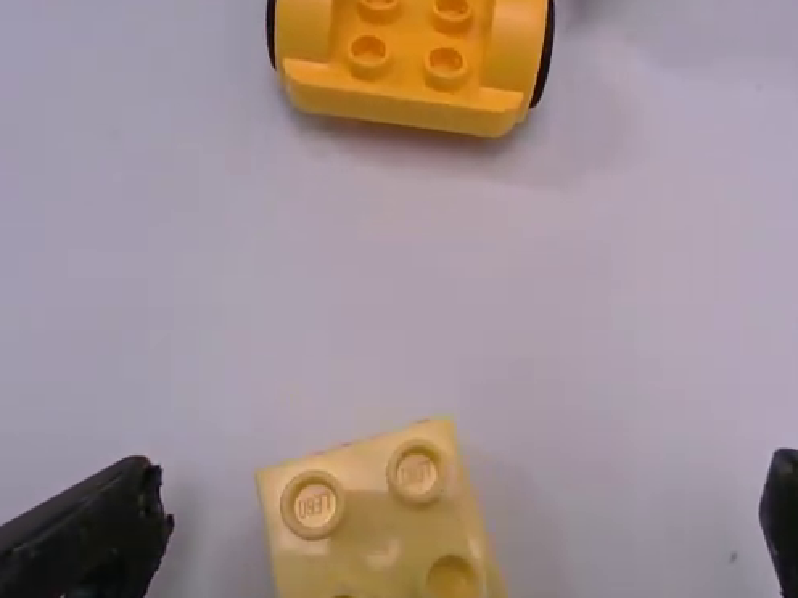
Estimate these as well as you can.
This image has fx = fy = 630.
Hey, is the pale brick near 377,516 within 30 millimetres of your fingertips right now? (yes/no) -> Yes.
